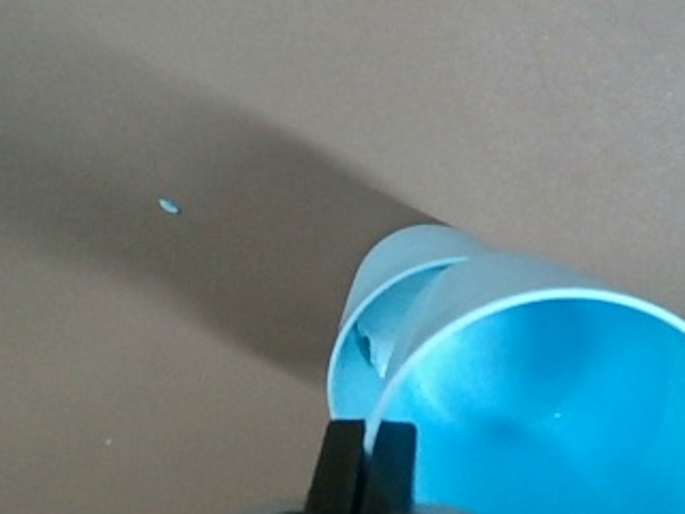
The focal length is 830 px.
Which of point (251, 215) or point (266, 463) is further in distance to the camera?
point (266, 463)

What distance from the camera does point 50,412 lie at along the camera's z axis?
0.329 m

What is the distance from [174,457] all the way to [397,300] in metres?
0.107

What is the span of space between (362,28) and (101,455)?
0.622 feet

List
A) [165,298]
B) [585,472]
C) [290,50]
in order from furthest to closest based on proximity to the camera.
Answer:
[165,298]
[290,50]
[585,472]

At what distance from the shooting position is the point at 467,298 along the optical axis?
15.6 centimetres

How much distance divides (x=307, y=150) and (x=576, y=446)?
146mm

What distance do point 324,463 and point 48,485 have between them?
0.733 feet

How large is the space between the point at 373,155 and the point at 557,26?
0.082 meters

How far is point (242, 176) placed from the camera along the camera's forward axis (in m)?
0.304

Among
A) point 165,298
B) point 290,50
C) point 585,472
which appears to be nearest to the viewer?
point 585,472

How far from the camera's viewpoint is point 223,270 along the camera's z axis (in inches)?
12.37

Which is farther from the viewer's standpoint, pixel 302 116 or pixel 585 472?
pixel 302 116

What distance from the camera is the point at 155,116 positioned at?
0.298m

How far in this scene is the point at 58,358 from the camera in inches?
12.71

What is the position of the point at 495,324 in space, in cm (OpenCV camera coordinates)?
(4.5, 2.0, 24.4)

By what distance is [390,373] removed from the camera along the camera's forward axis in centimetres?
15.5

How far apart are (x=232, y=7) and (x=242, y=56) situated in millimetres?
17

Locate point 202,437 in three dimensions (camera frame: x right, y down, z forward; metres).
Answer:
(-0.053, 0.069, 0.332)

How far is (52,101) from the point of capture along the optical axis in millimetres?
297

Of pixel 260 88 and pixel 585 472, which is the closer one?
pixel 585 472

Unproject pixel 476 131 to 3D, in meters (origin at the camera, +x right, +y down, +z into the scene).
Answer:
(0.049, -0.046, 0.300)

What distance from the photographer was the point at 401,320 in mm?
313
